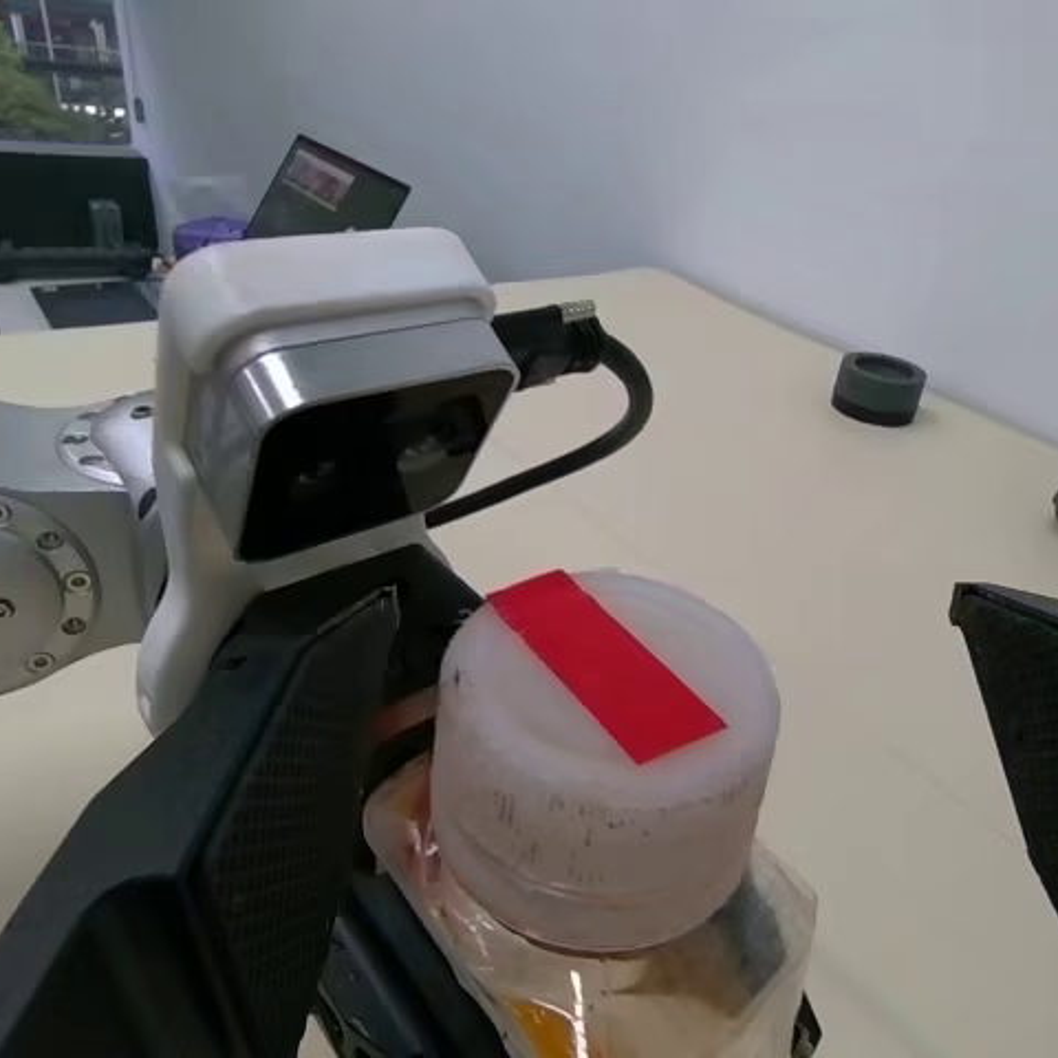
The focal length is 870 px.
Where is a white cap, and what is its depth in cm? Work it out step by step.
Pixel: (591, 849)
Edges: (436, 724), (760, 799)
Span in pixels = √((760 - 436)² + (799 - 724)²) = 333 px
True span ≈ 3.6 cm
Depth = focal length × true span / span in pixels = 870 × 3.6 / 333 = 9.4 cm
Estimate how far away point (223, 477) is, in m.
0.122
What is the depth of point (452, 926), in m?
0.103
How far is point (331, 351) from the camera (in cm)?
11.5
